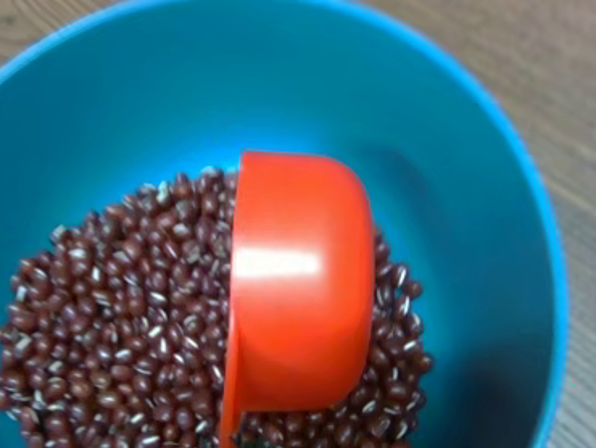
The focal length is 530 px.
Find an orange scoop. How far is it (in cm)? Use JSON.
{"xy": [302, 226], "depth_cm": 10.3}
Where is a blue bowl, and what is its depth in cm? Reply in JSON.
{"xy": [166, 86], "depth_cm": 16.7}
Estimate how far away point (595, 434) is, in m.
0.18
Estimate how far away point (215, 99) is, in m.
0.17
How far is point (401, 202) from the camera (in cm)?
16.1
